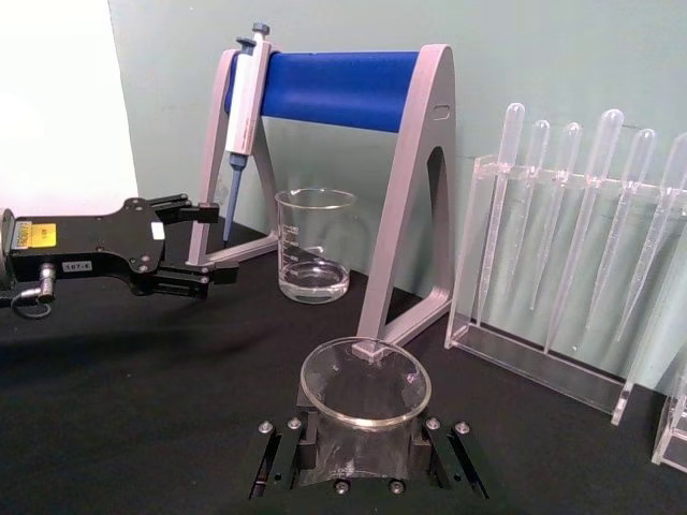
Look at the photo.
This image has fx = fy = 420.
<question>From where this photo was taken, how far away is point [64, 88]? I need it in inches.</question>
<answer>33 in from the camera.</answer>
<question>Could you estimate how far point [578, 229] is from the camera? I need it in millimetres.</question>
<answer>Close to 380 mm.</answer>
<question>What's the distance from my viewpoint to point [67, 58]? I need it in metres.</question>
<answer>Approximately 0.84 m.</answer>
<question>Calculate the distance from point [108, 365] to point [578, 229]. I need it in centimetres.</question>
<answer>About 44 cm, straight-line.</answer>
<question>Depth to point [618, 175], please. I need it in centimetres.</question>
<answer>Depth: 32 cm.</answer>
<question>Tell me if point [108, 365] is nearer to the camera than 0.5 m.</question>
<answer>yes</answer>
